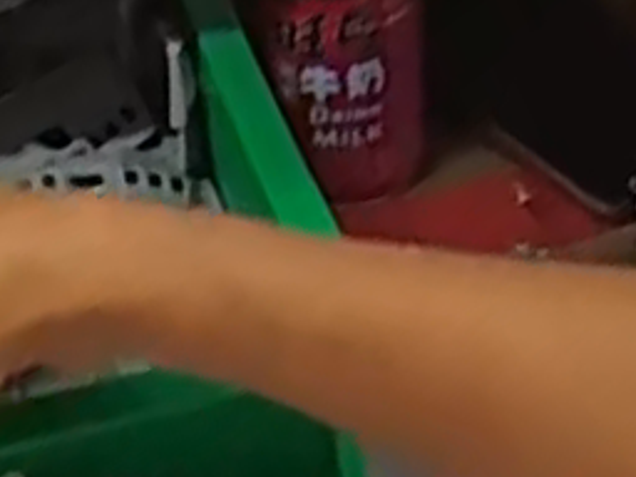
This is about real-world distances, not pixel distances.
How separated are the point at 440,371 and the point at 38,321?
8.7 cm

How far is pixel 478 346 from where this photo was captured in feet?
0.960

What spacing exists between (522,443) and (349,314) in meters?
0.042

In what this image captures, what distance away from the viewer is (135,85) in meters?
0.570

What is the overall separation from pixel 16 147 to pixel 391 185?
0.454ft

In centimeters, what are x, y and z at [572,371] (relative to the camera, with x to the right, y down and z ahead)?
(4.7, 2.5, 28.8)

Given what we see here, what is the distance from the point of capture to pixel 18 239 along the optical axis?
322 millimetres

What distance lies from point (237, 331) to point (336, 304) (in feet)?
0.076

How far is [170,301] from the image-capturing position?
31.1 centimetres

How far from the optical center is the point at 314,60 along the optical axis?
53.1 centimetres

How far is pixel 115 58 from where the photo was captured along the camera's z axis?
1.888ft

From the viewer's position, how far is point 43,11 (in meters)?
0.587

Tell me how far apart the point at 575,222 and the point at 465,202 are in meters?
0.044

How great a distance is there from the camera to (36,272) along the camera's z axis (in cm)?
31.9

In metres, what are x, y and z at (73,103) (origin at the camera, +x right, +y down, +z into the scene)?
(-0.091, -0.050, 0.565)

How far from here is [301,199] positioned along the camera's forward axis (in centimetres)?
47.2

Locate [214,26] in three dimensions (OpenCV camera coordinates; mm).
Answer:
(-36, -74, 534)
